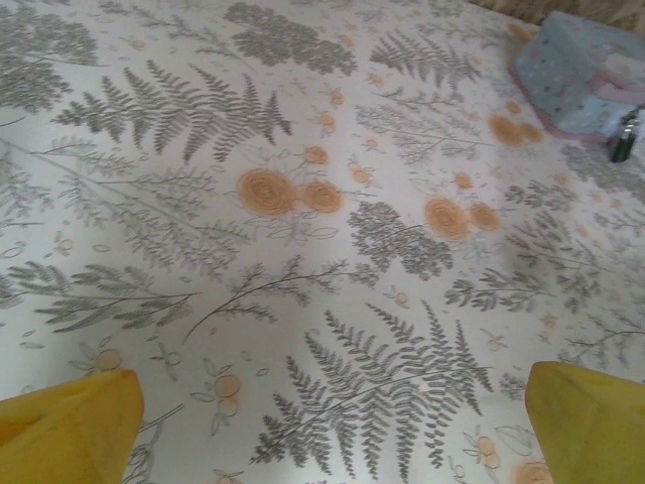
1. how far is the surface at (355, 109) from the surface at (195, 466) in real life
approx. 29.3 cm
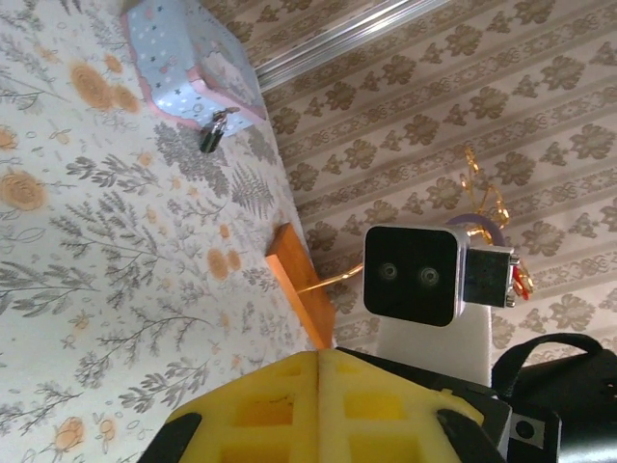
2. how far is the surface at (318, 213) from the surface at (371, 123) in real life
approx. 22.4 cm
